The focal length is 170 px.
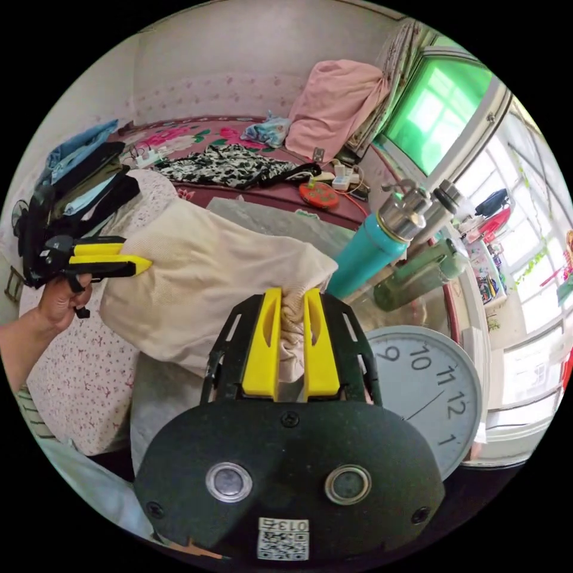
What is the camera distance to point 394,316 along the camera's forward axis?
0.377m

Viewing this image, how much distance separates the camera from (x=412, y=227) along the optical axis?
0.528 ft

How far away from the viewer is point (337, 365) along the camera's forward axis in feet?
0.217

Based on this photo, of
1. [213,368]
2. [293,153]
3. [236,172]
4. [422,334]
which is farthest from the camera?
[293,153]

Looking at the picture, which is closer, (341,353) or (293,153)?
(341,353)

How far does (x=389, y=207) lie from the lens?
0.173m

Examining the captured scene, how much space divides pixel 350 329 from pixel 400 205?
0.586ft

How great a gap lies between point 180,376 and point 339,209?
2.582 ft

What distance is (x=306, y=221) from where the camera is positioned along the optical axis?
0.446 metres

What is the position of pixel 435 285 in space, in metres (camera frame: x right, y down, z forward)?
(0.284, -0.009, 0.244)

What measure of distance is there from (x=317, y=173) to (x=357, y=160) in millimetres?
530

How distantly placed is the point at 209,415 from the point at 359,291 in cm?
39.8

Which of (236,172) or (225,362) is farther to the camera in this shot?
(236,172)

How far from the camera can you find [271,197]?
62.1cm

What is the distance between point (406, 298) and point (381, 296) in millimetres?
63

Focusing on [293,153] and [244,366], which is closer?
[244,366]

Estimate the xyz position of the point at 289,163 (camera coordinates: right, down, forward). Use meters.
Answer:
(0.008, -0.673, 0.737)

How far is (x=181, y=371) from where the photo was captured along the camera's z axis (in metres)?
0.243

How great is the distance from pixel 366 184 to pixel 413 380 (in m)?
0.958

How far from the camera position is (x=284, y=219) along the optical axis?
43.3 cm

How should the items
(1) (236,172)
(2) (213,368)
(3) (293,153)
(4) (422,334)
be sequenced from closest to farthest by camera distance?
1. (2) (213,368)
2. (4) (422,334)
3. (1) (236,172)
4. (3) (293,153)

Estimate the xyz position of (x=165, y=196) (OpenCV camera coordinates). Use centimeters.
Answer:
(-43.7, -33.4, 44.3)

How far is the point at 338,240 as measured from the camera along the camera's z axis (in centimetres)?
43.8
